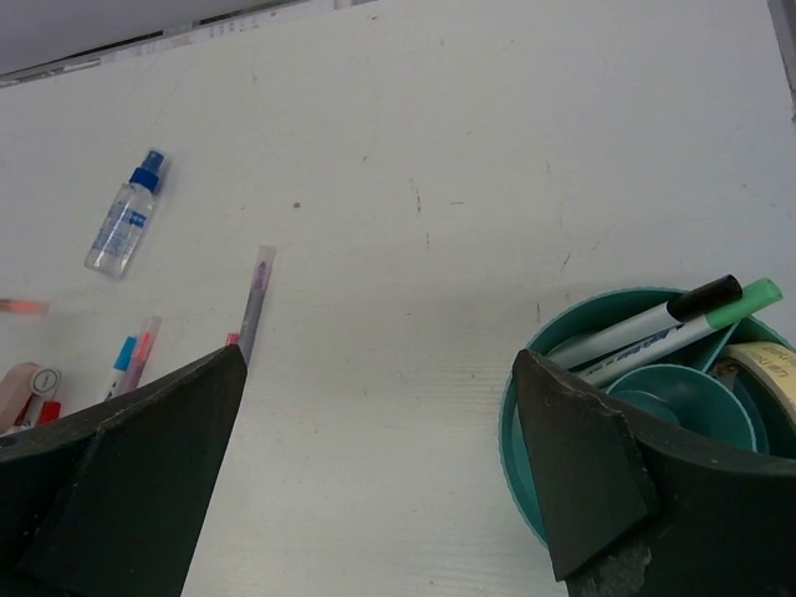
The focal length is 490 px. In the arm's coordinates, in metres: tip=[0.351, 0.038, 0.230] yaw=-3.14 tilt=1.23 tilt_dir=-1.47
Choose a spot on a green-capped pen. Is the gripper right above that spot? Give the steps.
Green-capped pen: pixel (745, 304)
Going straight down, the gripper lands at: (472, 425)
Offset right in the image ≈ 0.140 m
Offset up in the image ≈ 0.040 m
Image right, in the arm's axes = (cos(yaw), sin(yaw)) = (cos(-3.14), sin(-3.14)) = (-1.000, -0.002)
Image up, in the arm's axes = (-sin(yaw), cos(yaw)) = (0.002, -1.000)
Move = offset right × image right + offset up × image up = 0.140 × (-1.000, -0.002) + 0.040 × (0.002, -1.000) = (-0.140, -0.040) m
Target = tip + move = (0.351, 0.038) + (-0.140, -0.040) = (0.211, -0.002) m
Length of the move = √((-0.140)² + (-0.040)²) = 0.146 m
Lined up (within 0.02 m)? 0.146 ≥ 0.02, so no
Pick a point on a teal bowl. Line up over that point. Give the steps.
Teal bowl: pixel (511, 438)
Going straight down, the gripper lands at: (472, 425)
Offset right in the image ≈ 0.030 m
Offset up in the image ≈ -0.014 m
Image right, in the arm's axes = (cos(yaw), sin(yaw)) = (cos(-3.14), sin(-3.14)) = (-1.000, -0.002)
Image up, in the arm's axes = (-sin(yaw), cos(yaw)) = (0.002, -1.000)
Move = offset right × image right + offset up × image up = 0.030 × (-1.000, -0.002) + (-0.014) × (0.002, -1.000) = (-0.030, 0.014) m
Target = tip + move = (0.351, 0.038) + (-0.030, 0.014) = (0.321, 0.052) m
Length of the move = √((-0.030)² + 0.014²) = 0.033 m
Lined up to begin with (within 0.02 m)? 0.033 ≥ 0.02, so no
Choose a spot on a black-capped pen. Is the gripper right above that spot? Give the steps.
Black-capped pen: pixel (697, 301)
Going straight down, the gripper lands at: (472, 425)
Offset right in the image ≈ 0.123 m
Offset up in the image ≈ 0.045 m
Image right, in the arm's axes = (cos(yaw), sin(yaw)) = (cos(-3.14), sin(-3.14)) = (-1.000, -0.002)
Image up, in the arm's axes = (-sin(yaw), cos(yaw)) = (0.002, -1.000)
Move = offset right × image right + offset up × image up = 0.123 × (-1.000, -0.002) + 0.045 × (0.002, -1.000) = (-0.123, -0.045) m
Target = tip + move = (0.351, 0.038) + (-0.123, -0.045) = (0.228, -0.007) m
Length of the move = √((-0.123)² + (-0.045)²) = 0.131 m
Lined up (within 0.02 m)? 0.131 ≥ 0.02, so no
